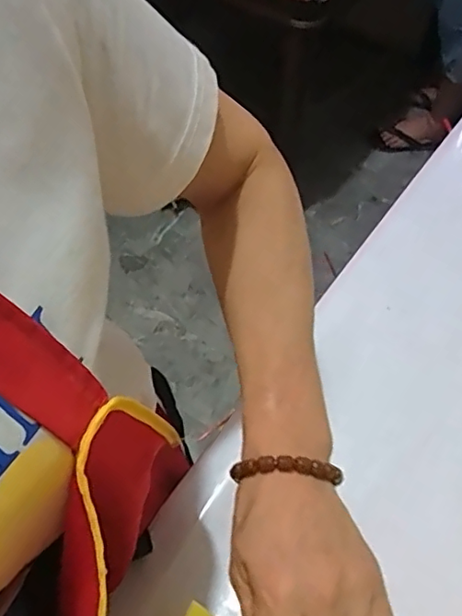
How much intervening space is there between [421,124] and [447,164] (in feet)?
4.93

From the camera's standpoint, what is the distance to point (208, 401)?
1.37 m

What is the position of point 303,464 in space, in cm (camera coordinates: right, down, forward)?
(3.8, 8.1, 30.1)

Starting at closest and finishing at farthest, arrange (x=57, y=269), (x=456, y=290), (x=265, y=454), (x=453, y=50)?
(x=57, y=269) < (x=265, y=454) < (x=456, y=290) < (x=453, y=50)

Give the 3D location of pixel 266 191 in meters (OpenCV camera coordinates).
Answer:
(0.022, -0.073, 0.344)

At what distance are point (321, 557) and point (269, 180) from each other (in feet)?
0.69

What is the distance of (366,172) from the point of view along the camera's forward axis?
6.176 feet

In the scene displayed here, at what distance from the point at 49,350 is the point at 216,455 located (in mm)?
264

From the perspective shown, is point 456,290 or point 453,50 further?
point 453,50

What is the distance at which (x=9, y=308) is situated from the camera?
177 millimetres

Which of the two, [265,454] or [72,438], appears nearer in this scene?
[72,438]

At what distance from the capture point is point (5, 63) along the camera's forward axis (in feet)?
0.59

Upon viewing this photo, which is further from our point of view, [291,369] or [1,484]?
[291,369]

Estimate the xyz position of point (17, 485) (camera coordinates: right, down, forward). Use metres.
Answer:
(-0.072, 0.059, 0.190)

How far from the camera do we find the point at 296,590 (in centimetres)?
25.8

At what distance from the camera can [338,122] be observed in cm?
201.3

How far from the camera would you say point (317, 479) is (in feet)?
1.00

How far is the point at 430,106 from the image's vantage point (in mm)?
2058

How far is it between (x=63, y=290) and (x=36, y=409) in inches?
1.71

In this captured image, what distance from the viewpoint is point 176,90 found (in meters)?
0.26

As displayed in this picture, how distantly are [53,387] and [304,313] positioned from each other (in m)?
0.18

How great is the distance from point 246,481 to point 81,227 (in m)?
0.17

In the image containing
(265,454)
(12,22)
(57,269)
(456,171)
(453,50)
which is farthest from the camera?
(453,50)
